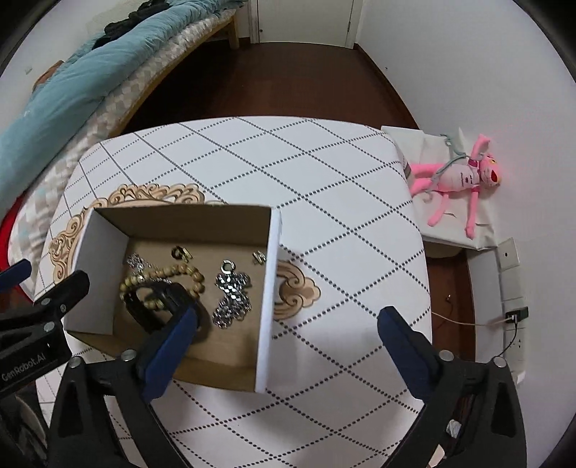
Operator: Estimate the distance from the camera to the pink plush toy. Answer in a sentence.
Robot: The estimated depth of the pink plush toy from the camera is 0.480 meters.
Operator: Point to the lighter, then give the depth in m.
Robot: I can't find the lighter in this picture.
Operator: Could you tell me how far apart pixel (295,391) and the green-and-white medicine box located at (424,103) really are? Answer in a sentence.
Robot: I don't see a green-and-white medicine box.
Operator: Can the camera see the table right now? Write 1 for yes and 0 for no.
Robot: 1
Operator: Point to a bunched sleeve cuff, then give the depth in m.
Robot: I can't find the bunched sleeve cuff in this picture.
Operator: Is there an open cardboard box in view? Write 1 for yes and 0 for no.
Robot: 1
